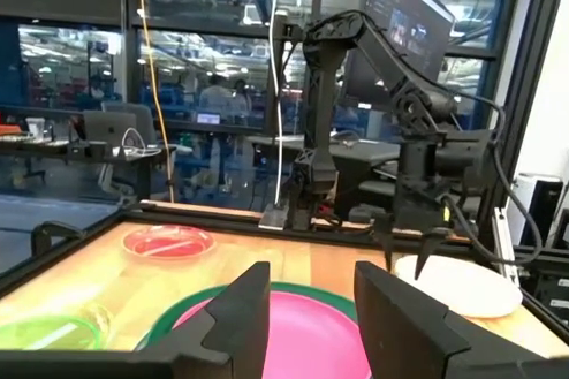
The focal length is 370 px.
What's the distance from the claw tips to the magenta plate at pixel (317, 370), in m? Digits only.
0.261
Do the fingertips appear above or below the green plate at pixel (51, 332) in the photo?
above
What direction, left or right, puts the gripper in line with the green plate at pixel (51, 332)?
left
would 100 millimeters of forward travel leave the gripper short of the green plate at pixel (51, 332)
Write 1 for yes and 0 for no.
1
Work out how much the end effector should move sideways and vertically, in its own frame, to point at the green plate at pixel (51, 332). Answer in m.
0.243 left, 0.192 down
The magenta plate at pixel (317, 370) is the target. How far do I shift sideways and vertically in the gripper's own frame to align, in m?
0.026 right, 0.195 down
